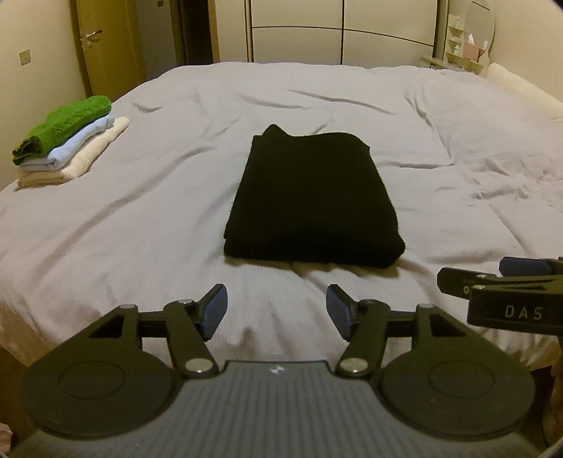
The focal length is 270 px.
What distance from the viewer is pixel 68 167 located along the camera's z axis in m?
0.449

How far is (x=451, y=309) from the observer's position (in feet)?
0.813

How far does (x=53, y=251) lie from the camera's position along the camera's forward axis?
290 millimetres

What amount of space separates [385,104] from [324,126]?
0.286m

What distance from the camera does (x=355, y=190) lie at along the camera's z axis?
1.094ft

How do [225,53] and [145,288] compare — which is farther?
[225,53]

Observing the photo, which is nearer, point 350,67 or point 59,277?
point 59,277

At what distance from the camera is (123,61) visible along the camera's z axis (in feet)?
5.236

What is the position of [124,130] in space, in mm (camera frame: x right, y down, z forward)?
(-457, -286, 638)

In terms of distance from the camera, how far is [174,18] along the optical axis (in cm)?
227.8

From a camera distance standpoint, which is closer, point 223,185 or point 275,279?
point 275,279

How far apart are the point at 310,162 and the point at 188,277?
0.749ft

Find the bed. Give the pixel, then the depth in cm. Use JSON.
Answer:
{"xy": [442, 219], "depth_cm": 34.4}

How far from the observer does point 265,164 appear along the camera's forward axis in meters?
0.356

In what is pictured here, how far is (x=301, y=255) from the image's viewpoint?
295mm

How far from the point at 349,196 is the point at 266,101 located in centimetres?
52.7

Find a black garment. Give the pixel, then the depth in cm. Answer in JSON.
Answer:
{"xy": [311, 198], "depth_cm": 31.9}

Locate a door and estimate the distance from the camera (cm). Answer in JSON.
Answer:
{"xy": [102, 48], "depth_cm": 129.0}

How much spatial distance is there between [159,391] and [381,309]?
83mm

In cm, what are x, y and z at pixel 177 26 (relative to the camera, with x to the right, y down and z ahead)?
(-128.1, -251.0, 239.0)
